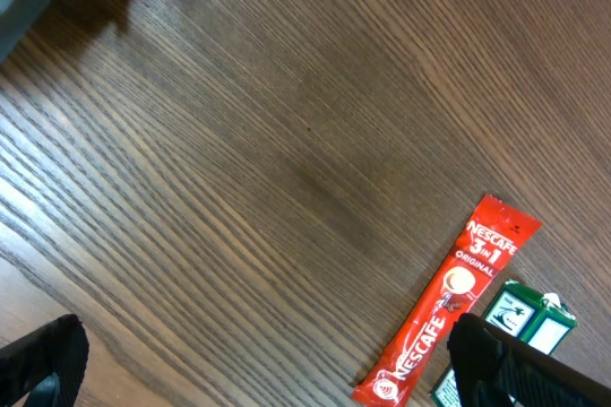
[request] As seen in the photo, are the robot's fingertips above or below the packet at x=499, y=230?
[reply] Below.
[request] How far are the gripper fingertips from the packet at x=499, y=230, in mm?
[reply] ~183 mm.
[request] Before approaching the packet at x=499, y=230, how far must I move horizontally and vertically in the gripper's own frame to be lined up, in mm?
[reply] 136 mm right and 36 mm down.
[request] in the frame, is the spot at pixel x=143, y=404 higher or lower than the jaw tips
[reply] Lower.
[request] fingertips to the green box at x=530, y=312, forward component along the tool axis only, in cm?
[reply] ~9.0 cm.
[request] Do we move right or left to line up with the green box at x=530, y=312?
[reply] Right.
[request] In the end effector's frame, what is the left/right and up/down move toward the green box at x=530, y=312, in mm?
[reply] 150 mm right and 76 mm down.
